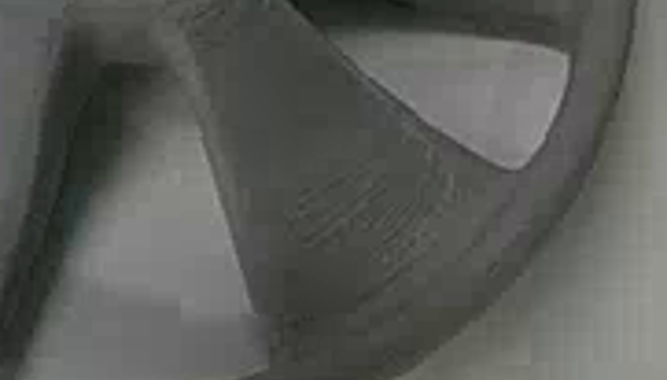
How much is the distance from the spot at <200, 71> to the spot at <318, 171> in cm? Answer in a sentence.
The actual distance between the spot at <200, 71> and the spot at <318, 171> is close to 4.4 cm.
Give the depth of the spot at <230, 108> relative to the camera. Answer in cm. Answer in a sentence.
The photo places the spot at <230, 108> at a depth of 24.3 cm.
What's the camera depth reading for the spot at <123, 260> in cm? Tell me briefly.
The scene depth at the spot at <123, 260> is 25.3 cm.
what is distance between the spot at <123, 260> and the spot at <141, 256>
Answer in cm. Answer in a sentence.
The Euclidean distance from the spot at <123, 260> to the spot at <141, 256> measures 0.6 cm.
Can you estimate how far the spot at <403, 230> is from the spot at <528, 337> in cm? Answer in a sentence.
Going straight from the spot at <528, 337> to the spot at <403, 230> covers 5.8 cm.
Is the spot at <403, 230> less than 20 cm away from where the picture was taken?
no
